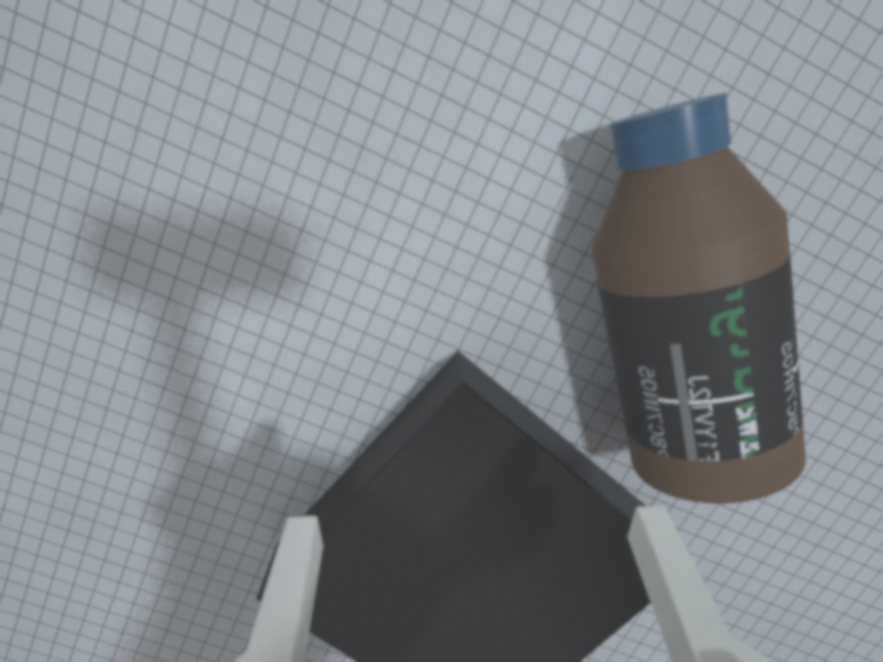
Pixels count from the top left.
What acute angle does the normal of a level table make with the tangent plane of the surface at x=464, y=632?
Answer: Around 90 degrees
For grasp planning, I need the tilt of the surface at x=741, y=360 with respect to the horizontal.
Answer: Around 0 degrees
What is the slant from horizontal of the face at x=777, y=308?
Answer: Around 29 degrees
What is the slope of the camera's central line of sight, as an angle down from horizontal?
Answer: Around 72 degrees
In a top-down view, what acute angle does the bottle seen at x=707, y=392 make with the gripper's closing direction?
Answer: Around 76 degrees
